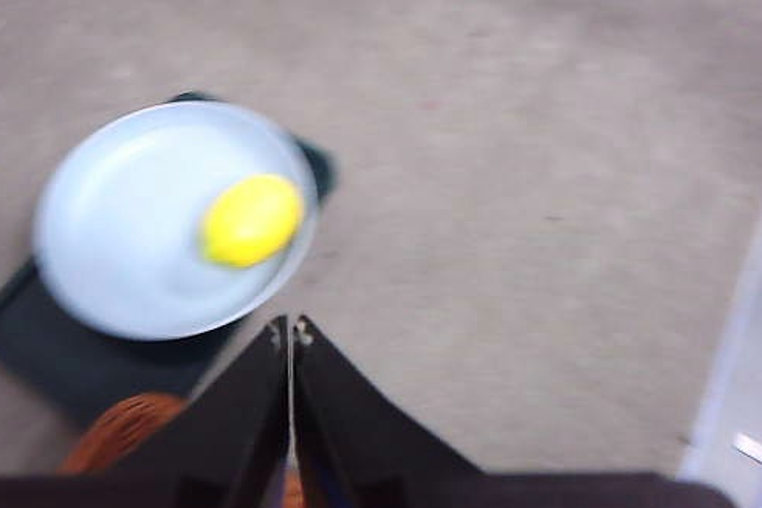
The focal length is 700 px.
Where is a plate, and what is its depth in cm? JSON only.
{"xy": [123, 222], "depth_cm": 54.7}
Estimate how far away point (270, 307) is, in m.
0.50
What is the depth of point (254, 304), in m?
0.48
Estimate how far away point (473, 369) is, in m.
0.47
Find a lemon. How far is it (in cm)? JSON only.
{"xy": [250, 219], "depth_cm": 48.3}
